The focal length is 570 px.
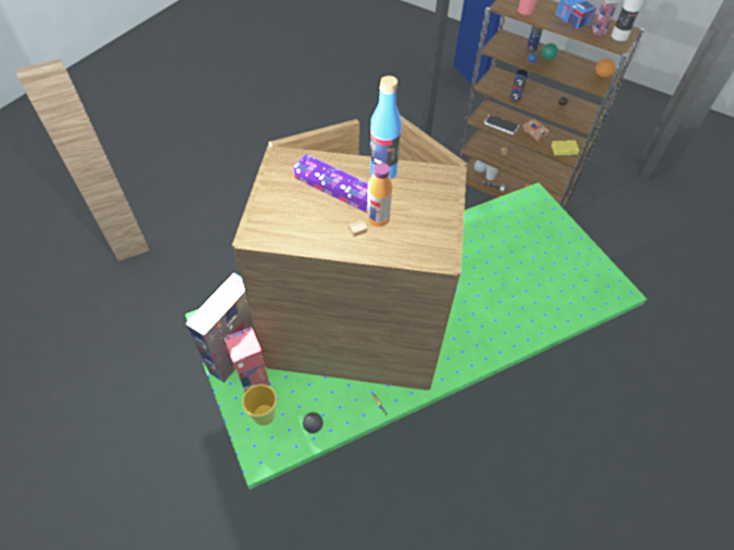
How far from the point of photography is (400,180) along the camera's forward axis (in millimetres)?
1244

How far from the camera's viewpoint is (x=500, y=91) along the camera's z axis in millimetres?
2581

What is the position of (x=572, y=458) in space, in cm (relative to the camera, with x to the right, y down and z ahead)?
(78.3, 69.9, 218.3)

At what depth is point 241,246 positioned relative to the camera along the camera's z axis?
44.41 inches

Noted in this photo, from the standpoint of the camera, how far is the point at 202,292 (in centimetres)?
259.5

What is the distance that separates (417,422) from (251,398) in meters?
0.99

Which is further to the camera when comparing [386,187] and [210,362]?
[210,362]

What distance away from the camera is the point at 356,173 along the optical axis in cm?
125.6

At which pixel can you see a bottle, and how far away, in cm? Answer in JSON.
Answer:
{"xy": [386, 129], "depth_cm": 112.9}

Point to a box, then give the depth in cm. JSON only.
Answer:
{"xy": [332, 181], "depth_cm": 118.5}

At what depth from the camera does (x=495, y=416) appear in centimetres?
227.6

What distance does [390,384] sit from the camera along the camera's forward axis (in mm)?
1524

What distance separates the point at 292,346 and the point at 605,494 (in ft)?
4.62

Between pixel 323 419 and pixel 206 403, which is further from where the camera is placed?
pixel 206 403

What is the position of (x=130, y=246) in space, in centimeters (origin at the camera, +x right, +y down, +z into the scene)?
(-110.0, -13.1, 265.4)

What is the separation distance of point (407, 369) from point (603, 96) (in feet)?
4.96

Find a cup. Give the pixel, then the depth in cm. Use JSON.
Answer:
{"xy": [261, 404], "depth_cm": 147.9}

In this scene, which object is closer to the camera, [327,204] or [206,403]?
[327,204]

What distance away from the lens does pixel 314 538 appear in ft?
6.55

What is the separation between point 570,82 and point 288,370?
5.437ft
